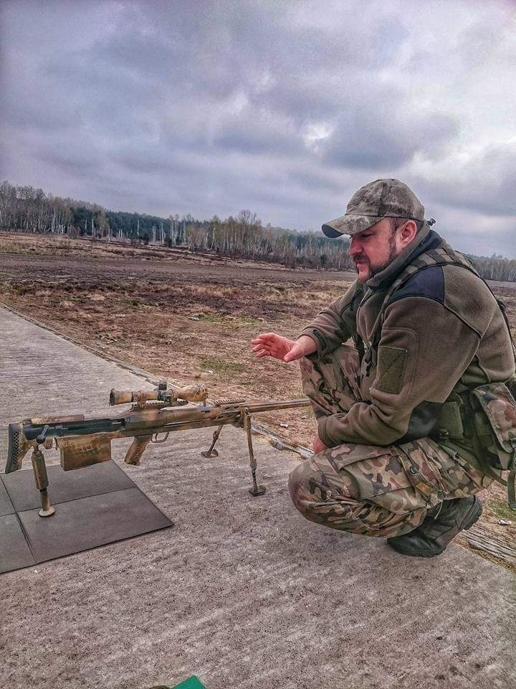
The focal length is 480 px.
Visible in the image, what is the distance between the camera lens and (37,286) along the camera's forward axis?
57.9 feet

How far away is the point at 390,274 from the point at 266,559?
1629 mm

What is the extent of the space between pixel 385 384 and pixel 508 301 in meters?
42.7

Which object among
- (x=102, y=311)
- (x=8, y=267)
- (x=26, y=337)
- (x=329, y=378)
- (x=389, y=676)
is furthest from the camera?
(x=8, y=267)

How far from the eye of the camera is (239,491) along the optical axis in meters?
3.21

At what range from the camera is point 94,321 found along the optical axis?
1196 cm

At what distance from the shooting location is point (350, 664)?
6.35 ft

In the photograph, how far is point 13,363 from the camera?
19.7 feet

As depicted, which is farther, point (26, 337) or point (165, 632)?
point (26, 337)

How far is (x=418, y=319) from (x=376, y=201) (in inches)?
27.6

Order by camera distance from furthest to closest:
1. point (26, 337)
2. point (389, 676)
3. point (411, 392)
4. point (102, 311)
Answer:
point (102, 311)
point (26, 337)
point (411, 392)
point (389, 676)

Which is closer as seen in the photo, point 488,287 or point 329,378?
point 488,287

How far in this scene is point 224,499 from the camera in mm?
3104

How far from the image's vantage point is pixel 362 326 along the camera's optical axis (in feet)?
9.61

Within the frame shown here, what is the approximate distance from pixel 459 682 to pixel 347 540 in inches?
36.6

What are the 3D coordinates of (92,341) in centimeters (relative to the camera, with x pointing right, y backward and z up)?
(-311, -905, 5)

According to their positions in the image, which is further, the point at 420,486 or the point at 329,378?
the point at 329,378

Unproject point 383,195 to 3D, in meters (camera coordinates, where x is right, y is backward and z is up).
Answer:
(0.66, -2.52, 0.78)

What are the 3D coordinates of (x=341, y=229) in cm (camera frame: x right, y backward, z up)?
(44, -254, 61)

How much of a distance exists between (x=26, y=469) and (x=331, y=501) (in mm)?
2172

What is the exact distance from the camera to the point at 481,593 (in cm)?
239

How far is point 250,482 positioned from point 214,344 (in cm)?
713

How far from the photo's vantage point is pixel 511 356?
2477 mm
